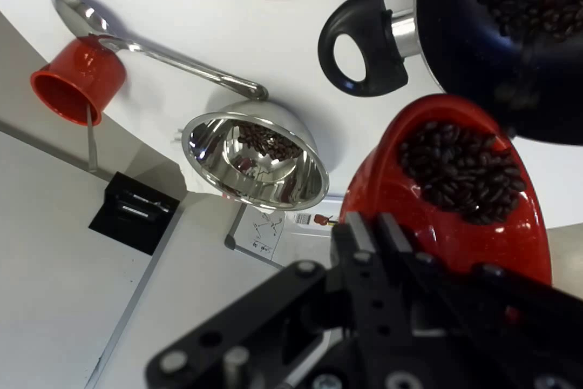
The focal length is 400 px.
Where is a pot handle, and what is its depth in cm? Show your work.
Pixel: (361, 19)
Edges: (319, 59), (394, 39)
Apparent span = sqrt((394 - 319)**2 + (59 - 39)**2) = 78 px
True span ~ 5.6 cm
Distance = focal length * true span / apparent span = 400 * 5.6 / 78 = 28.7 cm
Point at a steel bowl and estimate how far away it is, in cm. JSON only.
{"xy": [275, 184], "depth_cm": 57.2}
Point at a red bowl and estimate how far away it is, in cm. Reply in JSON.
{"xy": [507, 243], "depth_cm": 21.7}
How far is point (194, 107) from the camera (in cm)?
57.0
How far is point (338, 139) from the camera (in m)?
0.541
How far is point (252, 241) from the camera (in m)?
1.376
